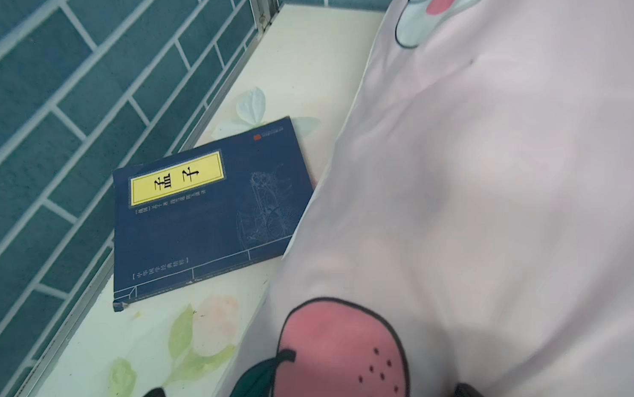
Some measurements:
how much farther is the flowered table cover near <121, 351> compared to the surface at <539, 62>
Report lengths in cm. Answer in JSON.
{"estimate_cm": 10.7}
What is the true 3D distance from the surface at <539, 62> to the flowered table cover near <121, 351>? Report lengths in cm. Answer in JSON.
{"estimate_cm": 31.5}
which one closer to camera, the surface at <484, 105> or the surface at <185, 133>? Answer in JSON.
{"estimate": "surface at <484, 105>"}
Based on this photo, what's the distance between the surface at <484, 105> and the surface at <447, 386>? Report lengths in cm. Answer in JSON.
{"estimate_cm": 9.9}
how far away is the surface at <330, 89> from the surface at <185, 133>
Report lengths in cm. Answer in JSON.
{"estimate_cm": 21.3}
If you measured from the camera, how much farther would the surface at <330, 89> be than the surface at <567, 72>? Report lengths in cm. Answer in JSON.
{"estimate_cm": 23.7}
